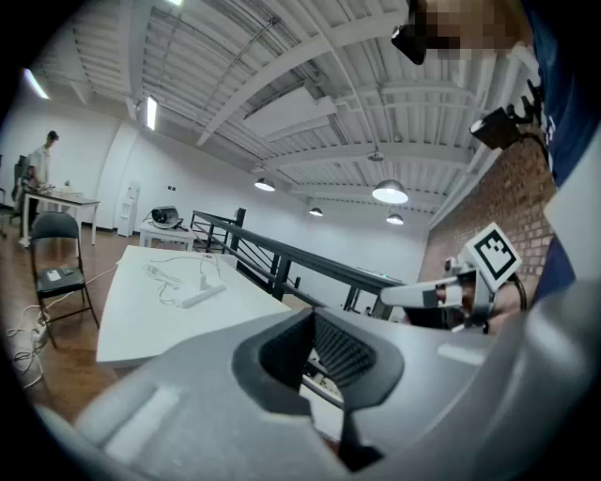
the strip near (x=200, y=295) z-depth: 0.39 metres.
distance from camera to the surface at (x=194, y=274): 0.55 metres.
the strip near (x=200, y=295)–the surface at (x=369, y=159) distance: 2.27 metres.
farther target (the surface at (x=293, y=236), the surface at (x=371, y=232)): The surface at (x=293, y=236).
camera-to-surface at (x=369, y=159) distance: 1.75 metres.
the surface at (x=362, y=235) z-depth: 4.94 metres.
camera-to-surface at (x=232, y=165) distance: 3.57 metres.
